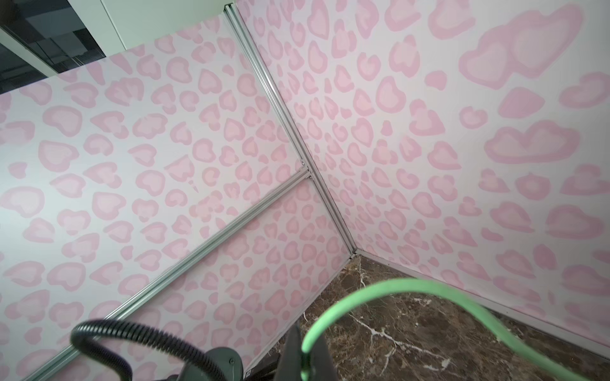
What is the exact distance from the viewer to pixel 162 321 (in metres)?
0.647

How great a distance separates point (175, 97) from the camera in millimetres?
634

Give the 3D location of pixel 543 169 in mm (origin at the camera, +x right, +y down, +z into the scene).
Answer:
(369, -31, 326)

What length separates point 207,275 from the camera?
70.1 cm

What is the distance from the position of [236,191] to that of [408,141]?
21.14 inches

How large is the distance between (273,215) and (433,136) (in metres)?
0.558

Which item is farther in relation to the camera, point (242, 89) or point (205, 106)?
point (242, 89)

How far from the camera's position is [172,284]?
2.152 ft

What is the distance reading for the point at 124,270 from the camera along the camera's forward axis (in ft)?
1.962

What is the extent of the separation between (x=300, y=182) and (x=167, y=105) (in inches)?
19.15

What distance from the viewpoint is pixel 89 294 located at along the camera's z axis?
1.852 feet

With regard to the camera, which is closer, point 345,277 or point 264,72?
point 264,72

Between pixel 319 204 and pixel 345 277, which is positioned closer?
pixel 345 277

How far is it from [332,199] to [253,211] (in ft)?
1.070

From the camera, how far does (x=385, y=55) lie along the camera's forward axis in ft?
1.371

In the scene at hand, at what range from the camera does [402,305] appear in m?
0.613

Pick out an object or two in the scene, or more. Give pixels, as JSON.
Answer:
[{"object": "green cable", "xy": [396, 284]}]

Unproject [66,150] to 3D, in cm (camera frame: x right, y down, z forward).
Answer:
(-59.1, -9.6, 53.2)
